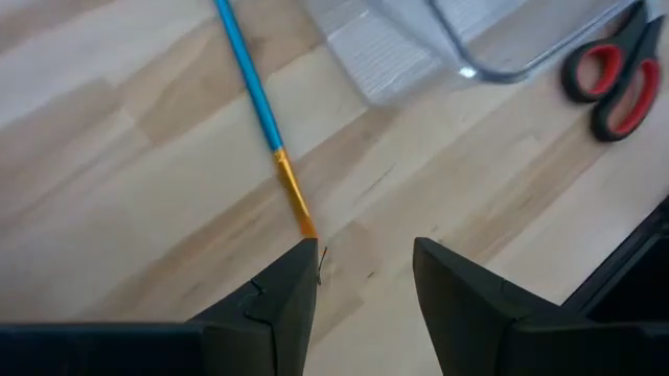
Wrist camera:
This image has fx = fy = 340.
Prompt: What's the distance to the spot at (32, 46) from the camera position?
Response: Around 6.0 inches.

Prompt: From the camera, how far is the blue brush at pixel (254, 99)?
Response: Around 7.1 inches.

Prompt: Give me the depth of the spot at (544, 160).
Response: Around 9.4 inches.

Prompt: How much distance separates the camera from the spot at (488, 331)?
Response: Around 2.5 inches.

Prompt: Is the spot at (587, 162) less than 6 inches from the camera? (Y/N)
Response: N.

